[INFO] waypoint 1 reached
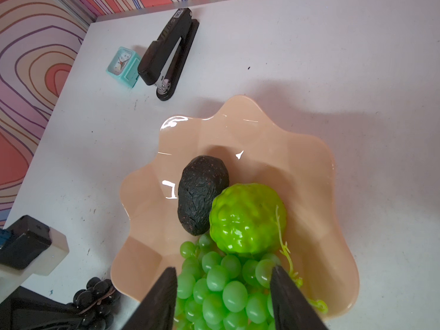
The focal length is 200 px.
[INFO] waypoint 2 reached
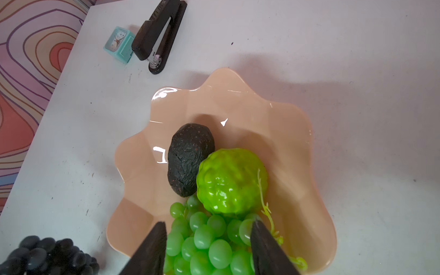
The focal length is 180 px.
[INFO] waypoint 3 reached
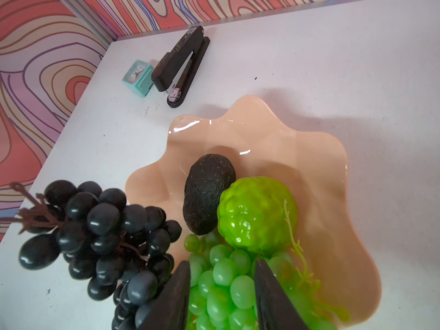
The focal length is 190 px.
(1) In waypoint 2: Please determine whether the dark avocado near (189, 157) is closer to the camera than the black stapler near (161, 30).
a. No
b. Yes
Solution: b. Yes
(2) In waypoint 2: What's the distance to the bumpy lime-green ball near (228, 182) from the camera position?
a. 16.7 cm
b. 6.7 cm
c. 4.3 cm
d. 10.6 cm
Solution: a. 16.7 cm
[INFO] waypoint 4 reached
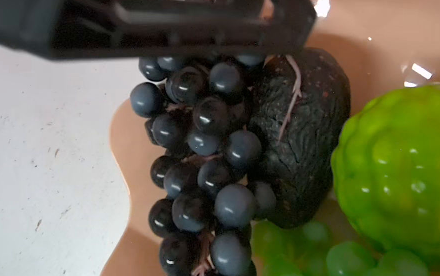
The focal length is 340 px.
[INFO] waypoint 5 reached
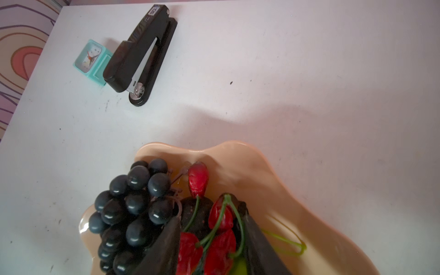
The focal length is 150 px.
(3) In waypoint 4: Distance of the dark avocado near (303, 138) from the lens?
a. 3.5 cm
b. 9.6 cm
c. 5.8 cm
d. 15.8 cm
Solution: d. 15.8 cm
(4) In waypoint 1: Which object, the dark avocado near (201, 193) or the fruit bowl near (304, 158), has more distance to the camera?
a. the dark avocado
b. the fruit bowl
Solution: a. the dark avocado
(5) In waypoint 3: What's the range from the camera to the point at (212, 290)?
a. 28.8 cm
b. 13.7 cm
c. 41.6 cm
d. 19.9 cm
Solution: b. 13.7 cm
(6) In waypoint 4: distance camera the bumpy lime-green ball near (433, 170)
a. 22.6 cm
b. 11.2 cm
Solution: b. 11.2 cm
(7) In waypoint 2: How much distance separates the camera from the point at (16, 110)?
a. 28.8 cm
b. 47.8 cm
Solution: b. 47.8 cm
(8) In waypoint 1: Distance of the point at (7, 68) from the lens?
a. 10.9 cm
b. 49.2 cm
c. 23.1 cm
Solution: b. 49.2 cm
